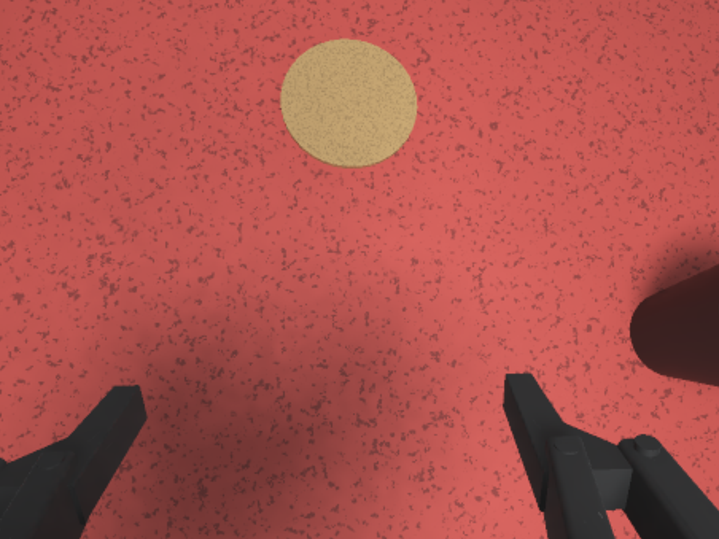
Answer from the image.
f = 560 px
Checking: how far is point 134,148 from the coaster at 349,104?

0.133 m

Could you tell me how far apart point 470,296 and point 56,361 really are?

0.240 m

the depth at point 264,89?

0.356 m

